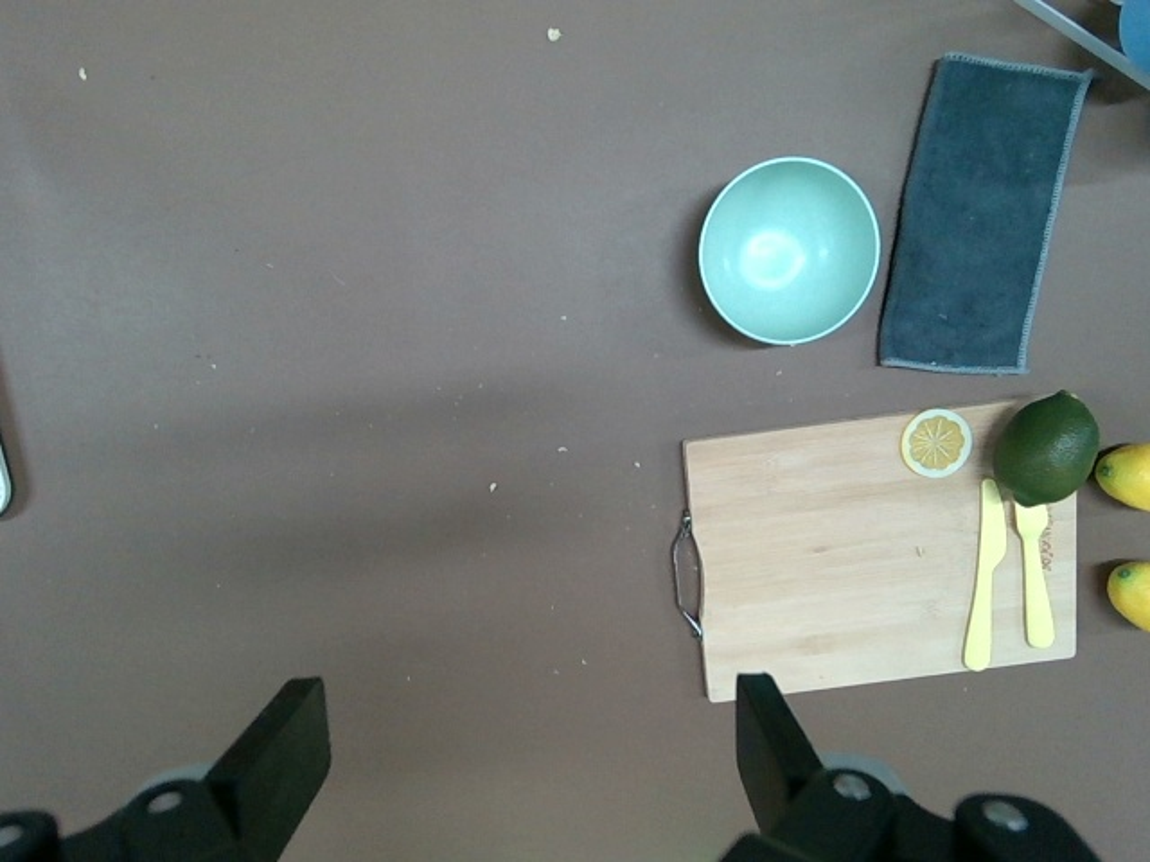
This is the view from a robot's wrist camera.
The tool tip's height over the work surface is forty-two centimetres.
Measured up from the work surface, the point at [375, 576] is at zero centimetres.
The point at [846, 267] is three centimetres above the work surface.
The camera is fifty-seven centimetres above the work surface.
